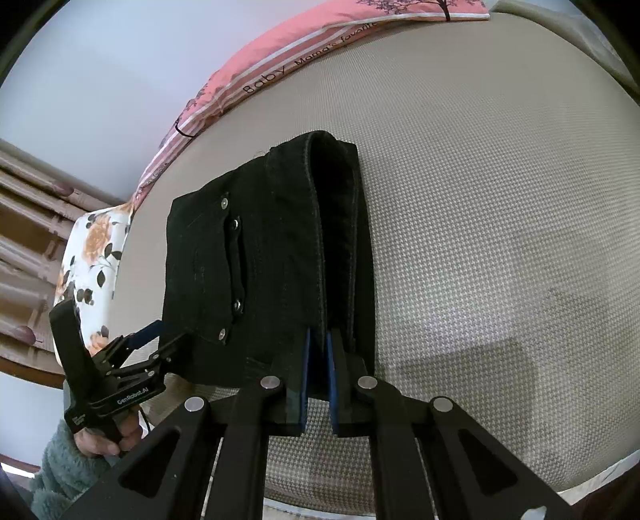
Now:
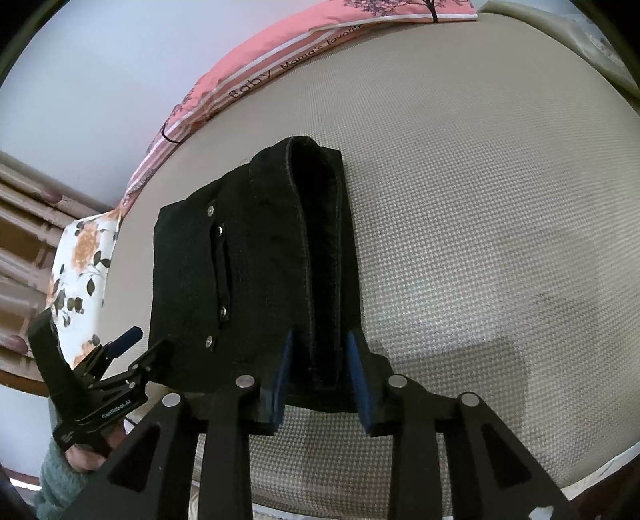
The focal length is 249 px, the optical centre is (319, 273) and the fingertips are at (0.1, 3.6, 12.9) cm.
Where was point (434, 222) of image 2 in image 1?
[448, 215]
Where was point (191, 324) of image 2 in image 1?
[205, 317]
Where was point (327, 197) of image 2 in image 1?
[343, 191]
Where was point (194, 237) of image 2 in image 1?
[207, 230]
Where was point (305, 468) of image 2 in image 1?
[314, 460]
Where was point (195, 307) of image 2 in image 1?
[209, 301]
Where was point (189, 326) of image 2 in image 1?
[202, 319]
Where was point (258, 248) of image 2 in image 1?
[272, 244]
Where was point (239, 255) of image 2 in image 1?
[254, 250]
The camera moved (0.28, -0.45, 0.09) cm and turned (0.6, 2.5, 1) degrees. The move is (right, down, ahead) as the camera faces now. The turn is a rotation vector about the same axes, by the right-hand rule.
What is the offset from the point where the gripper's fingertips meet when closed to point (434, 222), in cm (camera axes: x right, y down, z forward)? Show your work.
Match in image 1: (448, 215)
Lens distortion: too large to triangulate
Depth by eye ≈ 15.1 cm
Right of the camera ≈ 7.7 cm
Down from the camera ≈ -3.4 cm
From the fingertips = (right, down, depth) - fingertips = (7.7, -3.4, 15.1) - (0.1, 3.6, 12.9) = (7.6, -7.0, 2.2) cm
Would closing now pinch that exact spot? no
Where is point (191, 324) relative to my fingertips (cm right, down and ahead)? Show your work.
Match in image 1: (205, 317)
Lens distortion: too large to triangulate
Depth by eye ≈ 19.4 cm
Right of the camera ≈ -11.2 cm
Down from the camera ≈ 4.5 cm
From the fingertips = (right, down, depth) - fingertips = (-11.2, 4.5, 19.4) - (0.1, 3.6, 12.9) = (-11.3, 0.9, 6.5) cm
Would closing now pinch that exact spot? no
